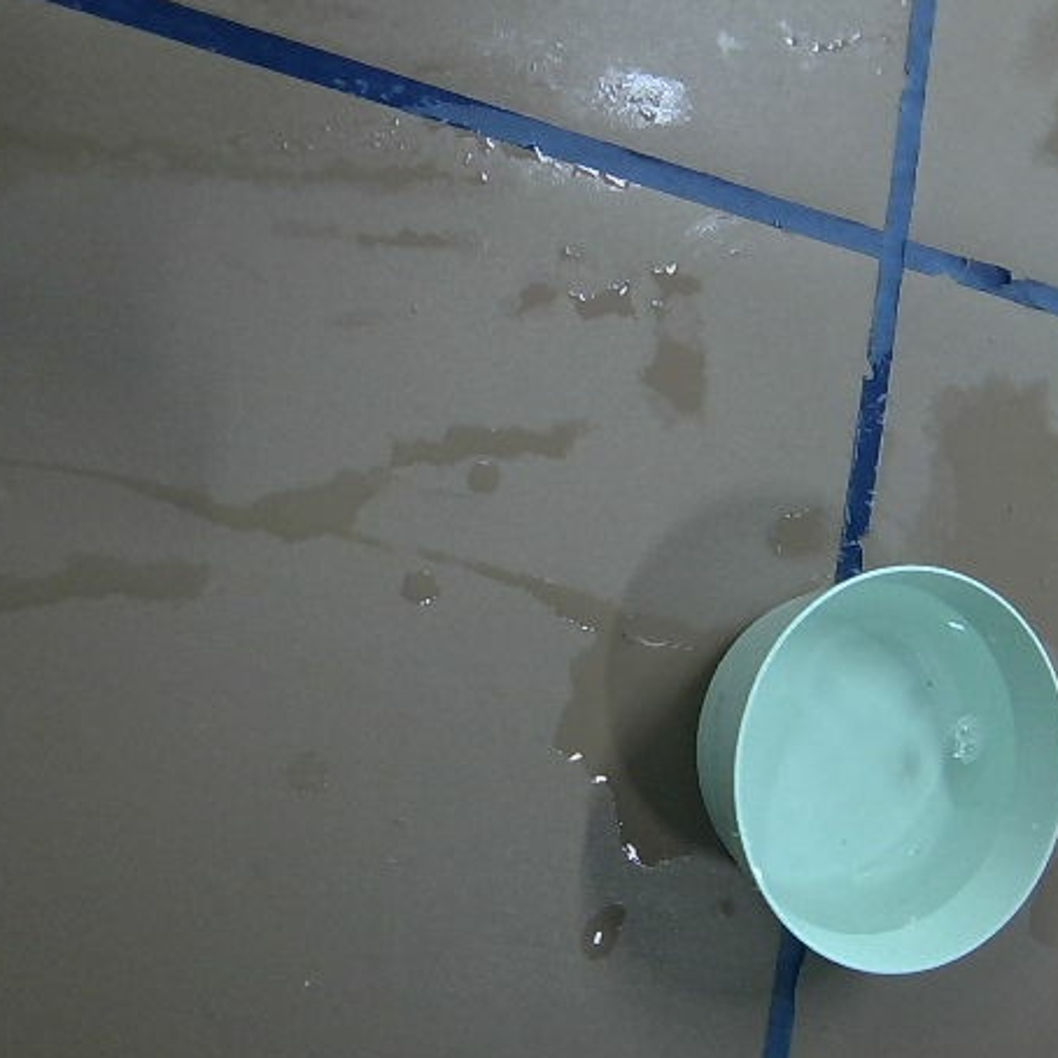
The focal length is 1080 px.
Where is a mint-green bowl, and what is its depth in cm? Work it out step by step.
Position in the image: (884, 723)
Endpoints: (822, 593), (965, 950)
Size in the image = √((965 − 822)² + (950 − 593)²) = 385 px
Actual size ≈ 11.5 cm
Distance = focal length × actual size / size in the image = 1080 × 11.5 / 385 = 32.3 cm
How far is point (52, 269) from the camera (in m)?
0.284
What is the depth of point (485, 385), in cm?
32.4
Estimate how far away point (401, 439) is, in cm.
31.5
